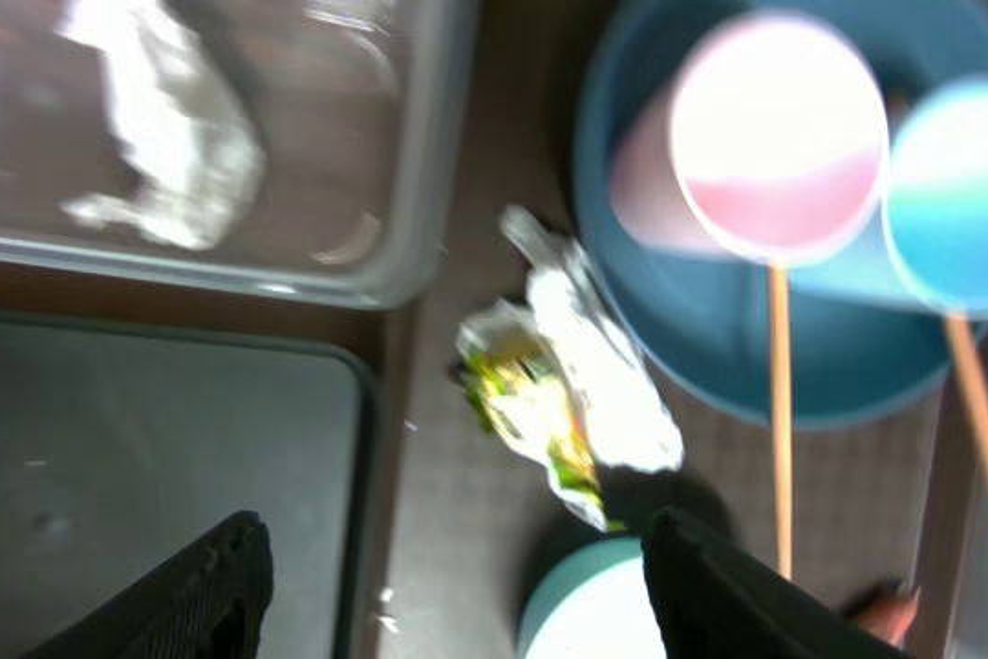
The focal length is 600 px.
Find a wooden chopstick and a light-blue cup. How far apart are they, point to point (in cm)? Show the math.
Wooden chopstick: pixel (970, 374), depth ≈ 23.6 cm
Light-blue cup: pixel (937, 257), depth ≈ 22.6 cm
Offset in the image plane ≈ 5.1 cm
Depth offset = 23.6 − 22.6 = 1.0 cm
Total distance = √(offset in the image plane² + depth offset²) = √(5.1² + 1.0²) = 5.2 cm
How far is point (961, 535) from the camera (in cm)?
29.9
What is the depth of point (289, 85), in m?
0.254
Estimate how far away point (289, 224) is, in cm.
25.6
